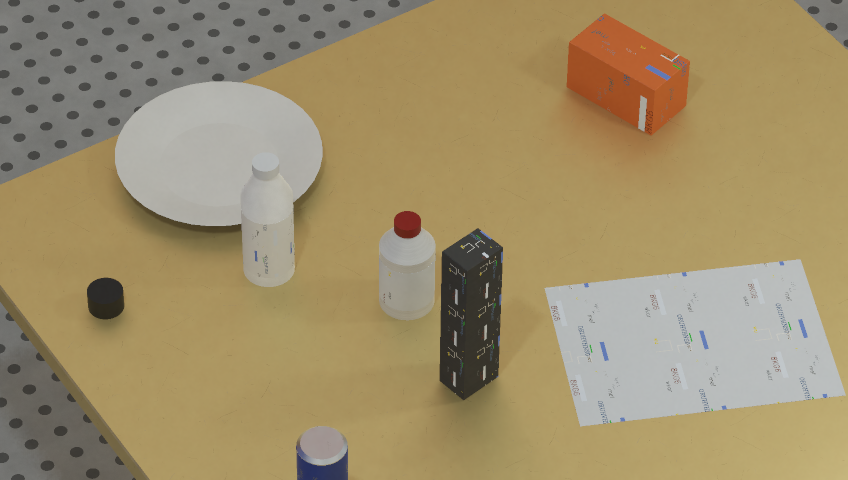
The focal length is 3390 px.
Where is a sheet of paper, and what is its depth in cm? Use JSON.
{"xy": [692, 342], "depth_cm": 377.1}
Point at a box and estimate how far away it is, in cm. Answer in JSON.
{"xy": [627, 74], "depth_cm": 396.7}
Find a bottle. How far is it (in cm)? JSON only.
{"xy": [267, 224], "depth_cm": 375.2}
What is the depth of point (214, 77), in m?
5.027
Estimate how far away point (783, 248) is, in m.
3.874
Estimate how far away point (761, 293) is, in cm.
382.4
